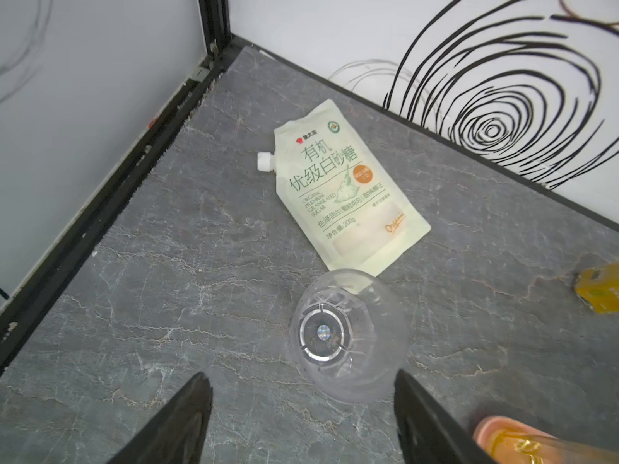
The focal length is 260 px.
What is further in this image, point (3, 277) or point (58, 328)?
point (3, 277)

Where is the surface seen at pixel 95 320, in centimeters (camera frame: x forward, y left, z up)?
(22.7, 19.2, -7.4)

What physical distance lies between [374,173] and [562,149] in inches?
11.41

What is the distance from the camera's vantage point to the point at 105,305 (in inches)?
9.16

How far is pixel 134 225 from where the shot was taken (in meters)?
0.261

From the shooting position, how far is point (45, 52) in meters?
0.213

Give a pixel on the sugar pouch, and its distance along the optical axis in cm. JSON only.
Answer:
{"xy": [348, 192], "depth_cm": 31.2}

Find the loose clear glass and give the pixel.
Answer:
(348, 337)

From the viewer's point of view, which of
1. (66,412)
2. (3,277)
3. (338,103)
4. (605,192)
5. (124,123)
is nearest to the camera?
(66,412)

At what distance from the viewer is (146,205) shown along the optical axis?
27.1cm

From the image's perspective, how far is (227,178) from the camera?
30.0 centimetres

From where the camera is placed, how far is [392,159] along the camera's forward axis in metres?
0.360

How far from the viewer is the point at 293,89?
367 millimetres

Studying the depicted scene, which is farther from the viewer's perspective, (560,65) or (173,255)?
(560,65)

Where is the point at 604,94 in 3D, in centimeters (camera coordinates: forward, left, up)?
(32.2, -35.3, 15.4)

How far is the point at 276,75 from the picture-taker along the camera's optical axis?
369mm

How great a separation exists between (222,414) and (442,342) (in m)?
0.233

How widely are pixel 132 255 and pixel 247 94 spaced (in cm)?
23.4

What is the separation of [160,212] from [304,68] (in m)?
0.302
